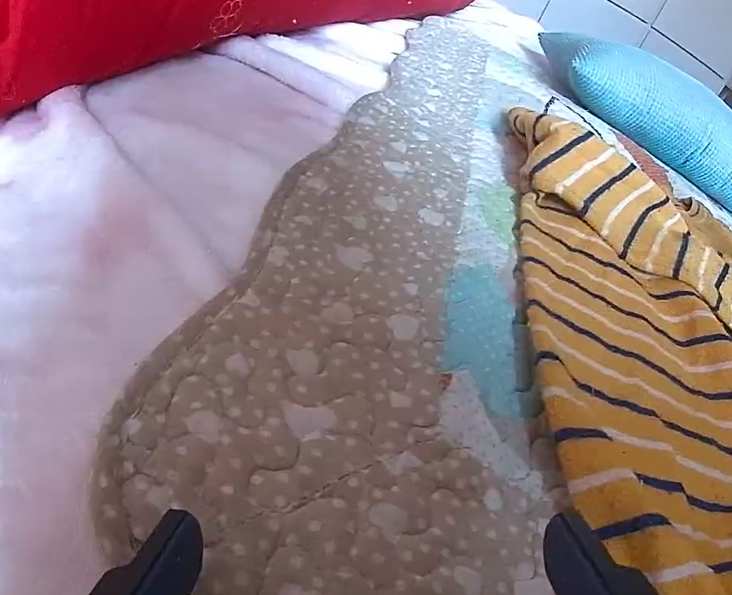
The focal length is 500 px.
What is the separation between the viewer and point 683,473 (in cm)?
19.5

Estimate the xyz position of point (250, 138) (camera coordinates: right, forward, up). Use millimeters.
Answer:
(-71, 296, 101)

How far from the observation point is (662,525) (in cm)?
14.2

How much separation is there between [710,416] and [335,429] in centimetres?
22.5

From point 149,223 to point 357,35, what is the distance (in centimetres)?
43.4

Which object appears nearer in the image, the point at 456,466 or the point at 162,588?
the point at 162,588

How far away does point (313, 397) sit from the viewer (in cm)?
16.8

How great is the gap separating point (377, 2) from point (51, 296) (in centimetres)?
53.0

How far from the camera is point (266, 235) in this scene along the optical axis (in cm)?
22.2

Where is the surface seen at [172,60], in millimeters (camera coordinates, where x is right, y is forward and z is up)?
(-157, 359, 201)

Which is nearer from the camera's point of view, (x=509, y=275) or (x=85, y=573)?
(x=85, y=573)

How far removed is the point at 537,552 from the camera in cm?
15.1

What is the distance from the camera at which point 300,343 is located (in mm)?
185

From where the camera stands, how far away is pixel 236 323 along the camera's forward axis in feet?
0.593

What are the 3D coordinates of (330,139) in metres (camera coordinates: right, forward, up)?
(-0.022, 0.302, 0.099)

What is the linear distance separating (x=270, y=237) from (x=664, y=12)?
2195 mm

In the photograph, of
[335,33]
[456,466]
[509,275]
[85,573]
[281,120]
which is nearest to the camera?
[85,573]

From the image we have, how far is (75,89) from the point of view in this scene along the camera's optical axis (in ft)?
0.881

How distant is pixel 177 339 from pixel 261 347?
1.21 inches

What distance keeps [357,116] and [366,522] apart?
0.274 metres

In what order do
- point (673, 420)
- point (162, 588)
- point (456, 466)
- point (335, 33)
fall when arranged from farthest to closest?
point (335, 33)
point (673, 420)
point (456, 466)
point (162, 588)

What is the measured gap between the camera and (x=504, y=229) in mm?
303

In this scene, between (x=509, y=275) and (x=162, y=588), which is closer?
(x=162, y=588)
